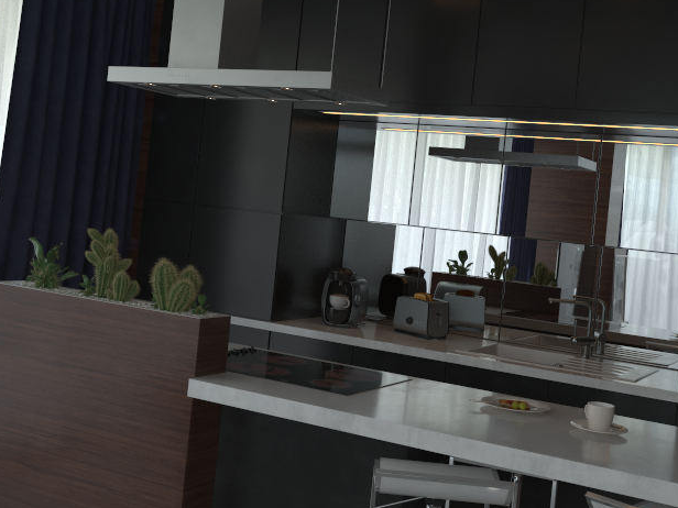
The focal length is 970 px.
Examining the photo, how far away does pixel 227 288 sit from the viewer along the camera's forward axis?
519 centimetres

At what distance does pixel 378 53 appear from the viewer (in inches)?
187

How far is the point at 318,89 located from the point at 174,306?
3.03 feet

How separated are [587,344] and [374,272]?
4.31 ft

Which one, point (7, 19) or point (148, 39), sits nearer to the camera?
point (7, 19)

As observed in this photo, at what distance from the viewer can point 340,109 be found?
4.85 metres

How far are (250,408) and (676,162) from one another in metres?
2.44

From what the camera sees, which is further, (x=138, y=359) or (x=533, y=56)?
(x=533, y=56)

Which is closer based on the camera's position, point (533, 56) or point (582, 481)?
point (582, 481)

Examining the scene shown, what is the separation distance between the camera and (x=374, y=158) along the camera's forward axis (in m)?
5.29

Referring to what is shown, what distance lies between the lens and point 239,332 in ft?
16.9

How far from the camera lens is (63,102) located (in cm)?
493

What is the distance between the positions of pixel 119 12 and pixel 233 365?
2459 mm

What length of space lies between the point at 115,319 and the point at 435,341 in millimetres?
1873

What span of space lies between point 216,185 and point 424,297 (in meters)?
1.27

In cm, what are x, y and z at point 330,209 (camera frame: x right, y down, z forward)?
(-5, -25, 543)

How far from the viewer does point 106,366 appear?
3.58 metres

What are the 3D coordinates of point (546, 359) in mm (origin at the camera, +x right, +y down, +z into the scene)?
(1038, 524, 4867)

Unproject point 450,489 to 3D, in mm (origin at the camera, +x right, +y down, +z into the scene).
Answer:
(300, 630, 2632)

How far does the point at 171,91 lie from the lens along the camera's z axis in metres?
4.11

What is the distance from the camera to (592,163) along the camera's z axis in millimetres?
4690

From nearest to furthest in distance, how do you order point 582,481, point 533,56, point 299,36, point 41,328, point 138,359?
point 582,481 < point 138,359 < point 41,328 < point 533,56 < point 299,36

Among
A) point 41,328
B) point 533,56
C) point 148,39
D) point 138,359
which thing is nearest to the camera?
point 138,359
